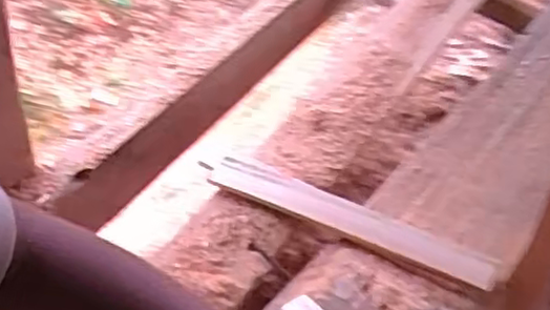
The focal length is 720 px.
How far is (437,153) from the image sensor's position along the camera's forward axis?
32.41 inches

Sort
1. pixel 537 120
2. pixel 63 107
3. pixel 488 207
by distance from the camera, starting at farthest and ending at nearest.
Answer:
pixel 63 107 → pixel 537 120 → pixel 488 207

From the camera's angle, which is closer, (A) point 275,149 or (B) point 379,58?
(A) point 275,149

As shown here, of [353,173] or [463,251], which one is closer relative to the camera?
[463,251]

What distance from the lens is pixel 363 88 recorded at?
87.8cm

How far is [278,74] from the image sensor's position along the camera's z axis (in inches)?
78.79

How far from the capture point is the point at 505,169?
0.820 m

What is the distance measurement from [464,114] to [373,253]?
27.2cm

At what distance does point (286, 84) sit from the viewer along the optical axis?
2005 millimetres

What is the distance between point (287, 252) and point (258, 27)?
0.389 metres

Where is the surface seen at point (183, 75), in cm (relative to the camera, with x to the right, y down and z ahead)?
(-11.4, -9.9, 89.3)

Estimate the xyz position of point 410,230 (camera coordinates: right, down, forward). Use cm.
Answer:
(13.3, 7.4, 70.7)

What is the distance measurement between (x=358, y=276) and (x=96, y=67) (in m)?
2.257

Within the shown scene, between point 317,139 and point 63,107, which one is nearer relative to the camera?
point 317,139

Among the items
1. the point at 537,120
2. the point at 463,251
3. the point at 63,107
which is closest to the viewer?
the point at 463,251

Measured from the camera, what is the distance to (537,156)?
832mm

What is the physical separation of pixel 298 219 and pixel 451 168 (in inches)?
7.97

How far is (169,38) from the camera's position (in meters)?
2.921

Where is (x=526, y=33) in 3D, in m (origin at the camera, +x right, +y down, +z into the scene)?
(0.361, -0.175, 1.035)

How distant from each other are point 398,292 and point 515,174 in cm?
24.5

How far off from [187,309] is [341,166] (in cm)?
44.2

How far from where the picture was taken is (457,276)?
0.683 metres

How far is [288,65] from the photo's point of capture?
2.035 meters
